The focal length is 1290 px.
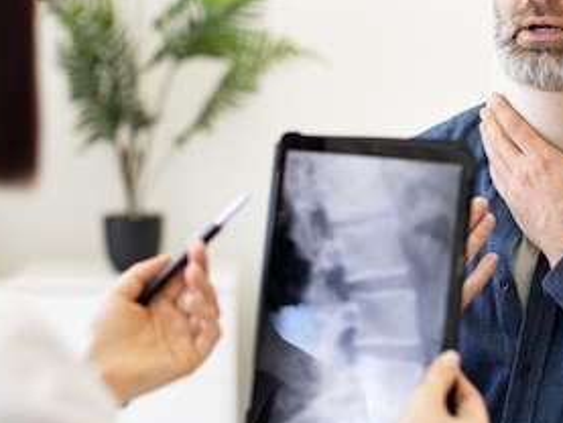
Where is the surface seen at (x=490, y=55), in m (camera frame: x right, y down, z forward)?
(0.56, -0.42, 3.43)

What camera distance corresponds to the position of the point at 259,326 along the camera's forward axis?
1.26 meters

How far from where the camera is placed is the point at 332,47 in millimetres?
3465

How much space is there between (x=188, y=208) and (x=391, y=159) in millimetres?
2350

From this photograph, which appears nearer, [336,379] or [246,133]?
[336,379]

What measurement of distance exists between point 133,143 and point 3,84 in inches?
98.6

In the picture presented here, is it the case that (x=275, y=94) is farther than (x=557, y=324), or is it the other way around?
(x=275, y=94)

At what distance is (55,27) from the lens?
11.4 feet

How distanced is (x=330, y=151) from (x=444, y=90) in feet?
7.46

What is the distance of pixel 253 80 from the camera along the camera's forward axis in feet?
10.7

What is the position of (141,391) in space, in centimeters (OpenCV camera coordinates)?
(-13, 17, 124)

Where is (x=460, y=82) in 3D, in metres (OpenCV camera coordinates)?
(0.48, -0.35, 3.45)

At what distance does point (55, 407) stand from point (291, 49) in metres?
2.57

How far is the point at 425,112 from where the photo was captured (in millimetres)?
3471

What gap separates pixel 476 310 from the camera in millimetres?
1612

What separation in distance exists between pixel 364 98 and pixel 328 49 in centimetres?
16

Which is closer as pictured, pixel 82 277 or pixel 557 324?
pixel 557 324

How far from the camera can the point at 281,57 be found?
3.29 m

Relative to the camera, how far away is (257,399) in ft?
4.10

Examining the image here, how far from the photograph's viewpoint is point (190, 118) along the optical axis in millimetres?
3488

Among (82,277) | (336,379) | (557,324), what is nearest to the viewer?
(336,379)

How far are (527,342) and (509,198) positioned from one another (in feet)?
0.59

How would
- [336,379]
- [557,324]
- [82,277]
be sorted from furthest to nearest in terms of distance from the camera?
[82,277]
[557,324]
[336,379]
